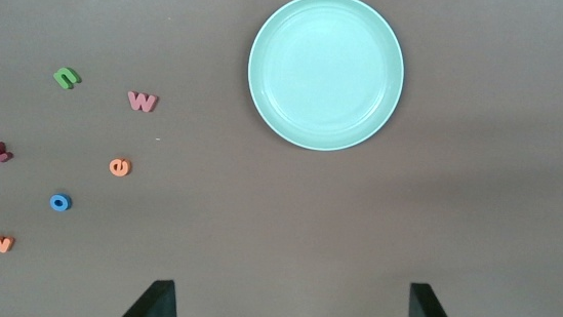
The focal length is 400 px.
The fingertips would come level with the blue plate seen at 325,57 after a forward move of 374 millimetres.
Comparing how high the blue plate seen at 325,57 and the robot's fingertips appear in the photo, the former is higher.
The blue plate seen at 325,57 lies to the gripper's right.
